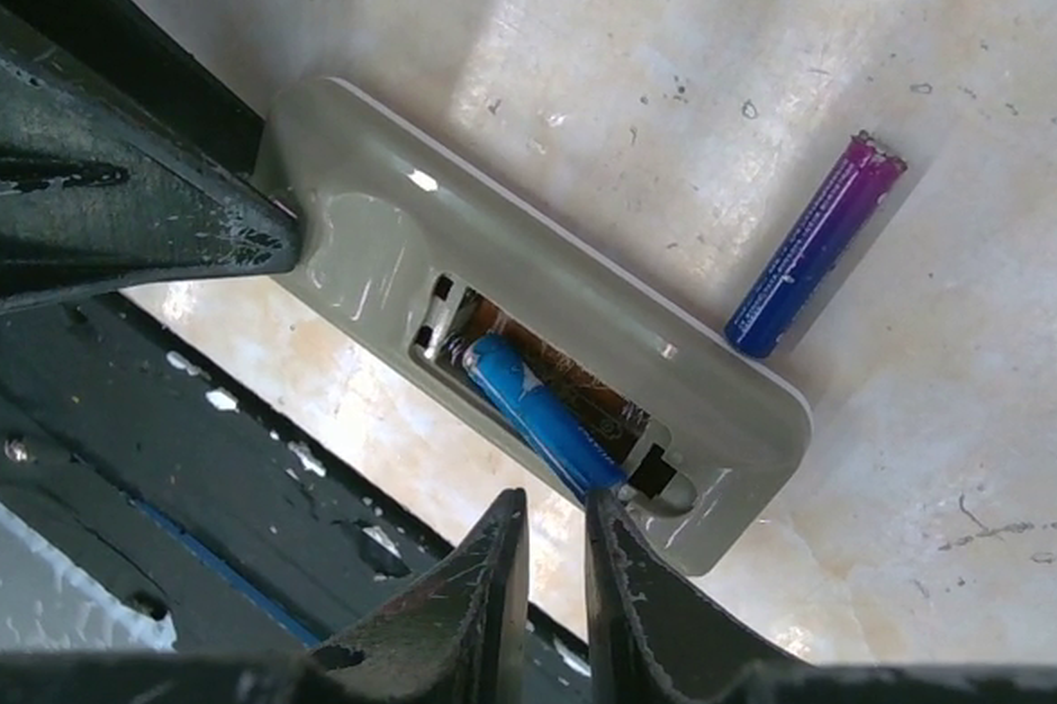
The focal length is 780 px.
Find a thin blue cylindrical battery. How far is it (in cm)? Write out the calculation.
Pixel: (867, 171)
Endpoints: (737, 348), (884, 147)
Size in pixels = sqrt((884 - 737)**2 + (348 - 147)**2) = 249 px
Actual size ~ 4.3 cm
Depth = focal length * actual size / size in pixels = 780 * 4.3 / 249 = 13.5 cm
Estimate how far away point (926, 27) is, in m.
0.126
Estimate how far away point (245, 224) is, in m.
0.152
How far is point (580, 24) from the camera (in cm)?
14.7
